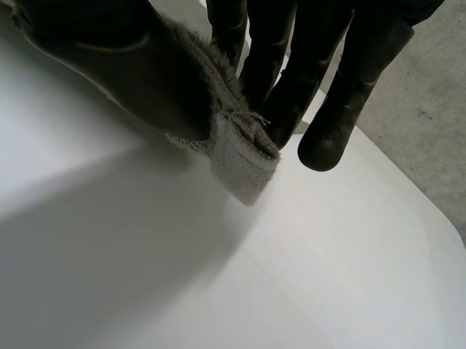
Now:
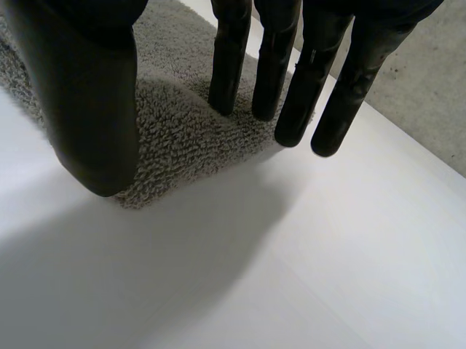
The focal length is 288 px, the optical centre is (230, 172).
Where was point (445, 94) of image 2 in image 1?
[379, 82]
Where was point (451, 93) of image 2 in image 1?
[383, 81]
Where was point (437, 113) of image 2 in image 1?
[371, 98]
